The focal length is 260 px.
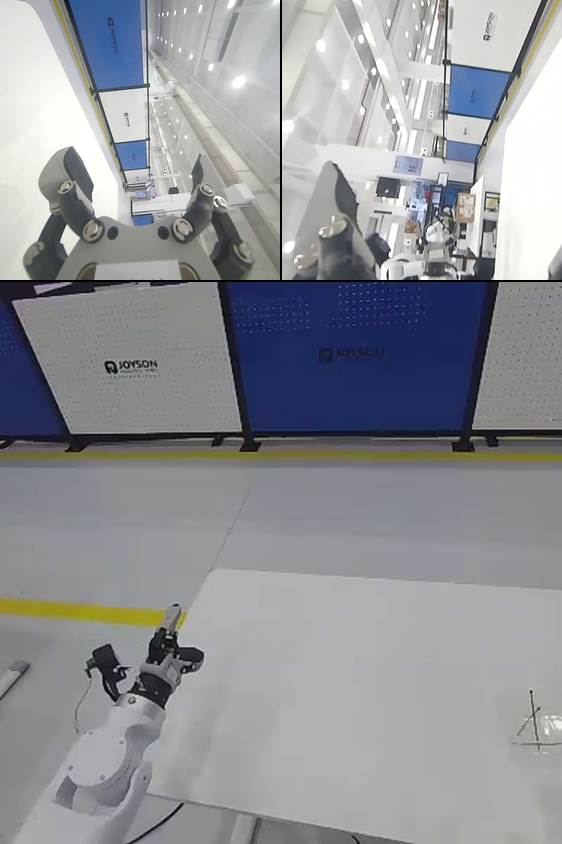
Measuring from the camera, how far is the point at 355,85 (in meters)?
6.385

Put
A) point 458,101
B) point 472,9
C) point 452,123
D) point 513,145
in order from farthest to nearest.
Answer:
1. point 452,123
2. point 458,101
3. point 472,9
4. point 513,145

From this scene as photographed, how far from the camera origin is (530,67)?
2779mm

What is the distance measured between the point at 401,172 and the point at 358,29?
3.393m

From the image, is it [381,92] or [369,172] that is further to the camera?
[381,92]

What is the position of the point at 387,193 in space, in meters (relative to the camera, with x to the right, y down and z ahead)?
(-0.721, 1.331, 6.150)

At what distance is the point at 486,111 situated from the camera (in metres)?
4.077

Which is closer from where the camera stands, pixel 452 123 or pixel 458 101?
pixel 458 101

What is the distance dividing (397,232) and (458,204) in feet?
15.153

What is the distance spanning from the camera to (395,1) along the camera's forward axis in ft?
20.360

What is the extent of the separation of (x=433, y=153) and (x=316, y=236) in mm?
6147

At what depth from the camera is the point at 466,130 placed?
4738mm

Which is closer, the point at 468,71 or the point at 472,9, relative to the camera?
the point at 472,9

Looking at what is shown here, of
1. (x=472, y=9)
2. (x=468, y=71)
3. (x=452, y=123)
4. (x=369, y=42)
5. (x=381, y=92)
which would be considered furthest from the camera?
(x=381, y=92)

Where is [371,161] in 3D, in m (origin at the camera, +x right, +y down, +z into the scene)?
(-1.081, 0.527, 6.119)

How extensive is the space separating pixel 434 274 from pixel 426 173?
17.049 feet

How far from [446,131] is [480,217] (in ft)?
11.008

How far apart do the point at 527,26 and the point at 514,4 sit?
315mm

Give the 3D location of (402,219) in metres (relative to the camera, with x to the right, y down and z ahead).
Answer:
(-0.378, 2.050, 6.311)

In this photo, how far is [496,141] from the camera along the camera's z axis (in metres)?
4.004

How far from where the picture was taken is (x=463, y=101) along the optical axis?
13.183 feet

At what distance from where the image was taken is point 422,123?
6.339 meters

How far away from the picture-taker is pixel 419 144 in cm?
633.9
